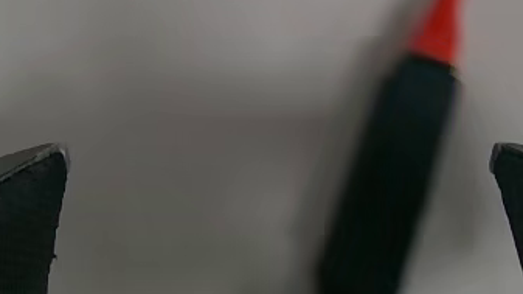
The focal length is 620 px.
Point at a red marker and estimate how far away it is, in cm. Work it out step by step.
Pixel: (380, 206)
Edge pixels: (337, 203), (417, 228)
Span in pixels = sqrt((417 - 337)^2 + (228 - 203)^2) = 84 px
Physical span ≈ 1.5 cm
Depth = focal length * physical span / span in pixels = 620 * 1.5 / 84 = 11.1 cm
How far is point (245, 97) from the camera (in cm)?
11.9
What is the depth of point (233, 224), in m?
0.112
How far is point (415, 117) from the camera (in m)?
0.114
